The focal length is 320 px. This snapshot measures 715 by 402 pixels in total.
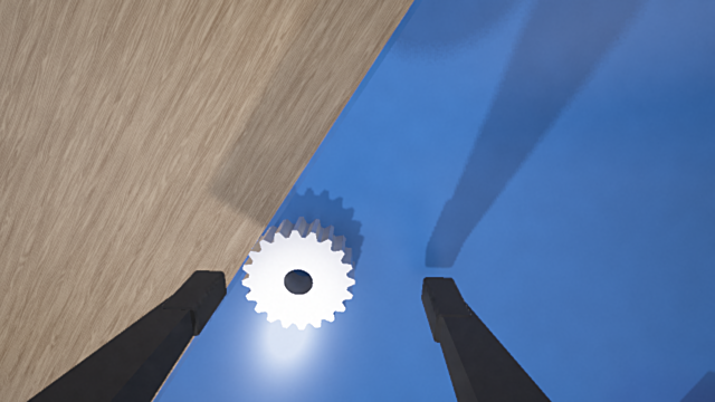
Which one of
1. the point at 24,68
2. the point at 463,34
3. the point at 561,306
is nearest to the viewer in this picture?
the point at 463,34

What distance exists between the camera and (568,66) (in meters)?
0.095

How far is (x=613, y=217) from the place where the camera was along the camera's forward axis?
0.109 m

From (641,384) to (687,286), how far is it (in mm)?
46

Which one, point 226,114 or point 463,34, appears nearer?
point 463,34

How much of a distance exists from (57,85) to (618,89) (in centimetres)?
123.3

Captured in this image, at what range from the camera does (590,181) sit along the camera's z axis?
0.106 meters

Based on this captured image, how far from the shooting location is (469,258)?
0.114 m

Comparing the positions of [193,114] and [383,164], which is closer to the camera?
[383,164]

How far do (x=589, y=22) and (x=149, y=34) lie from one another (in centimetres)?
105.0

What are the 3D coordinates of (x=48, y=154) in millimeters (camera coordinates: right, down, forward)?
(-908, -136, 938)

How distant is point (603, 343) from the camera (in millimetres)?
125

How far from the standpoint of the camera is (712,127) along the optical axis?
0.101m

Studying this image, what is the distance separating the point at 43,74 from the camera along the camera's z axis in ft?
2.863

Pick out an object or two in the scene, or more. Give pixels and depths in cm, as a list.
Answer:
- gear (296, 288): 10.8 cm

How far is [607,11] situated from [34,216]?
141.0cm

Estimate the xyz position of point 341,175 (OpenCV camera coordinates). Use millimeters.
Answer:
(-5, -8, 105)

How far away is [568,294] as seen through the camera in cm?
11.8
